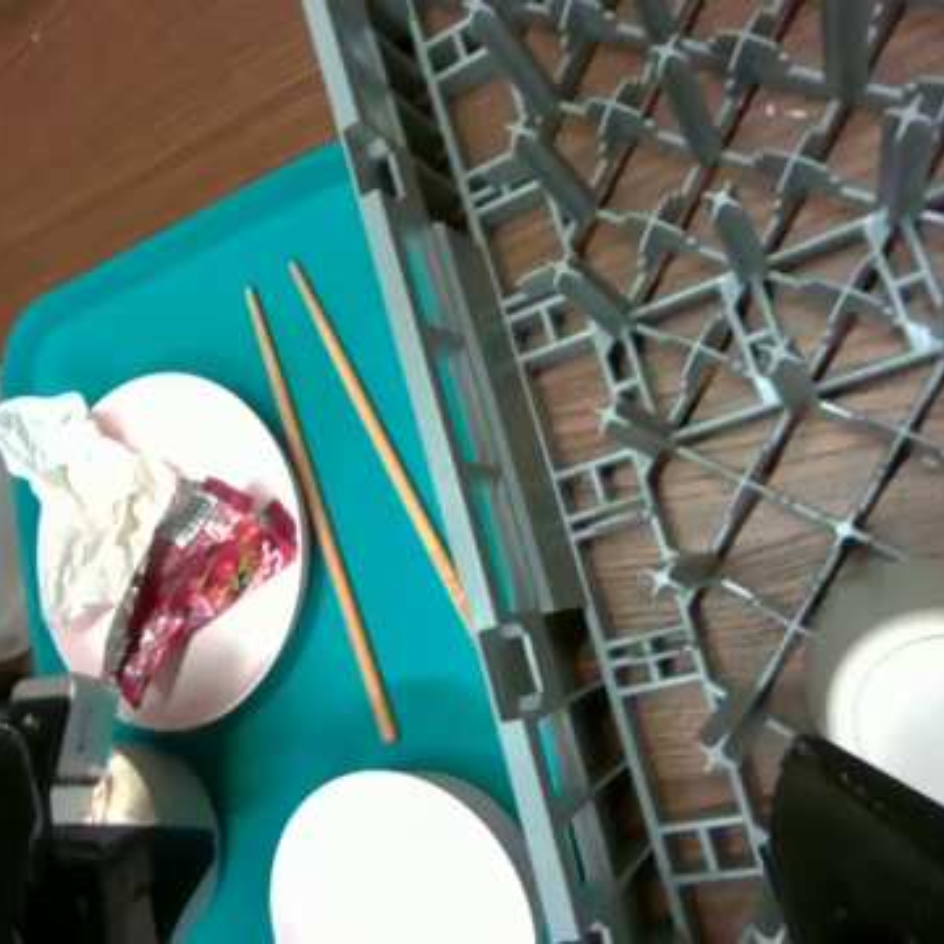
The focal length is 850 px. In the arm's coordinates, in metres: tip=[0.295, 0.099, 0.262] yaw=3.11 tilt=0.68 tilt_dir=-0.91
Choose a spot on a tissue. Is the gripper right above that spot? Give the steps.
Tissue: at (100, 483)
Where the gripper would land: (716, 607)
Offset right in the picture ≈ -0.315 m
Offset up in the picture ≈ 0.054 m
Picture right, in the arm's axes = (cos(yaw), sin(yaw)) = (cos(3.11), sin(3.11)) = (-1.000, 0.032)
Picture up, in the arm's axes = (-sin(yaw), cos(yaw)) = (-0.032, -1.000)
Move = offset right × picture right + offset up × picture up = -0.315 × (-1.000, 0.032) + 0.054 × (-0.032, -1.000) = (0.313, -0.064) m
New position = tip + move = (0.295, 0.099) + (0.313, -0.064) = (0.608, 0.035) m
Length of the move = √(0.313² + (-0.064)²) = 0.319 m
Lined up (within 0.02 m)? 0.319 ≥ 0.02, so no
